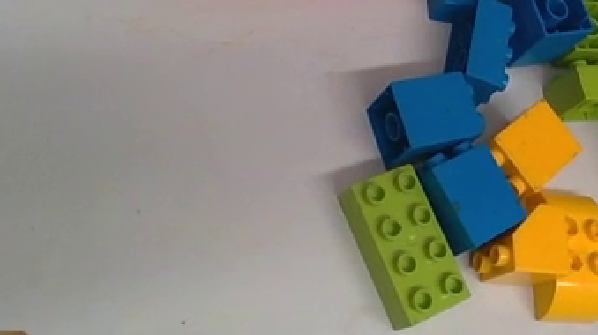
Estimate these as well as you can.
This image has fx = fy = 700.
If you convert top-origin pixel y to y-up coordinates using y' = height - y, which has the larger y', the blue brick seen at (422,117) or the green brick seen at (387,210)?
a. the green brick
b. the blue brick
b
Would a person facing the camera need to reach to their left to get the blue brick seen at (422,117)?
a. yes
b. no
a
